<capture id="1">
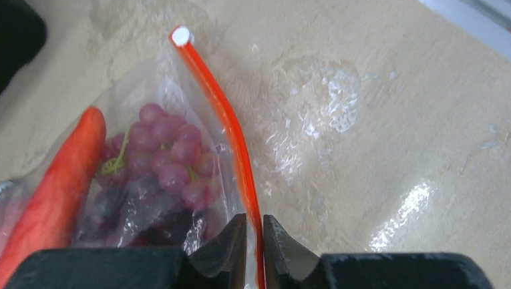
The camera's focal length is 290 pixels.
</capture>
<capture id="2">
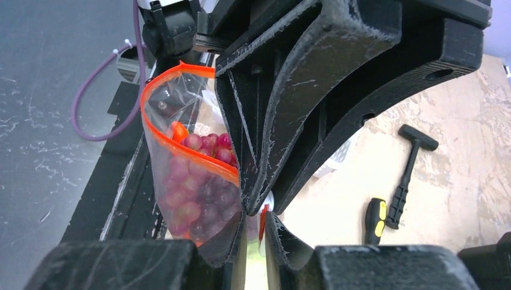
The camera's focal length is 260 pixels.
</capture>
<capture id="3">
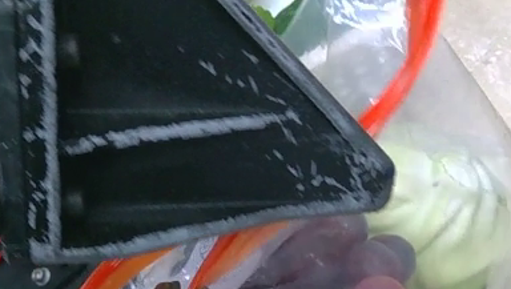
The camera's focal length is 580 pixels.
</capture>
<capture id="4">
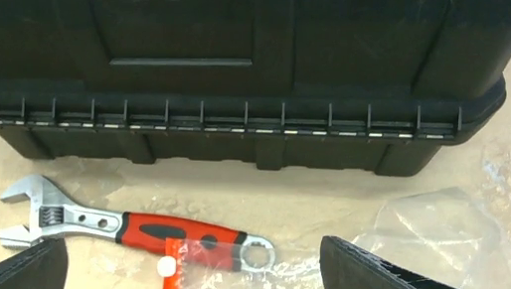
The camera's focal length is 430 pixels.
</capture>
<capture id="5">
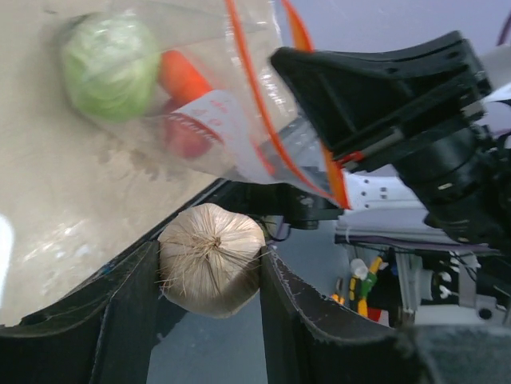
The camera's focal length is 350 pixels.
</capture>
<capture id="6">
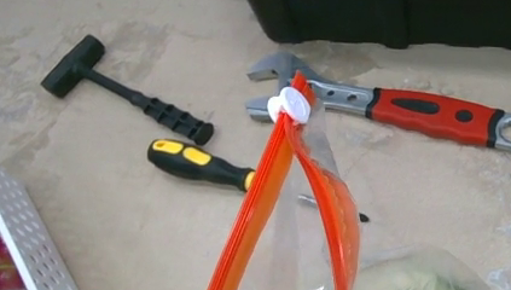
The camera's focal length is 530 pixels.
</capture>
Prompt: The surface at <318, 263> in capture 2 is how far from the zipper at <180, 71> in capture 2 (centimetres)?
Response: Roughly 27.4 cm

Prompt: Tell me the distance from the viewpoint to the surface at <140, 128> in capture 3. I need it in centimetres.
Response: Roughly 11.0 cm

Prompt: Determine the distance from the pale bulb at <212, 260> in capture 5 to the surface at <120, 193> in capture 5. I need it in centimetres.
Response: Roughly 28.8 cm

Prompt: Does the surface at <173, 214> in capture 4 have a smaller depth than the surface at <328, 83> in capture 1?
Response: No

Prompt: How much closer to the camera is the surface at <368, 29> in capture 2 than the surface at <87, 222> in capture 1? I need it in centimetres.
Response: 12.8 cm

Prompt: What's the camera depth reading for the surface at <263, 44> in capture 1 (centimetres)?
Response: Roughly 24.4 cm

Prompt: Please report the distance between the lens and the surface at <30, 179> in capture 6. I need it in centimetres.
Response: Roughly 53.9 cm

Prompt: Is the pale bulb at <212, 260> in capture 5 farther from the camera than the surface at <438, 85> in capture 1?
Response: No

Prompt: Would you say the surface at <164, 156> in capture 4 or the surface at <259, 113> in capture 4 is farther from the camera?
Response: The surface at <164, 156> in capture 4

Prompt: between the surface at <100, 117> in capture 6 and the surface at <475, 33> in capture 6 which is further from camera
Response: The surface at <100, 117> in capture 6

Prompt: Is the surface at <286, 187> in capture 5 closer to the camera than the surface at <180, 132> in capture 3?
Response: No

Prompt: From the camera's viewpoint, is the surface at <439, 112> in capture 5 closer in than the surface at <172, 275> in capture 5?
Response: No

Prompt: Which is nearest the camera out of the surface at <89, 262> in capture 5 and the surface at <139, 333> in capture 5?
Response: The surface at <139, 333> in capture 5

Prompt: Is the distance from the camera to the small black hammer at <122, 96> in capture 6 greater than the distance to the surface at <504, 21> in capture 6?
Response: Yes

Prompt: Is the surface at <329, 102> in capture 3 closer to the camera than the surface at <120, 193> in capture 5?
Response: Yes

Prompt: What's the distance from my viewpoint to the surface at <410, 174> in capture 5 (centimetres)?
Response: Roughly 25.4 cm

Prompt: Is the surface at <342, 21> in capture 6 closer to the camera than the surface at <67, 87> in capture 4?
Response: No

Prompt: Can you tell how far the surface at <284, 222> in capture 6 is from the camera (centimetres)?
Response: Roughly 41.3 cm

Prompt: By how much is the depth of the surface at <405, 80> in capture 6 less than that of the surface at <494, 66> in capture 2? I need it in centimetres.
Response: 20.1 cm

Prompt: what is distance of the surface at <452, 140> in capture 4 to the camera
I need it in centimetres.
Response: Roughly 30.5 cm

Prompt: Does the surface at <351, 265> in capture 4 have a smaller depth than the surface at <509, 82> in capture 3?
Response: Yes

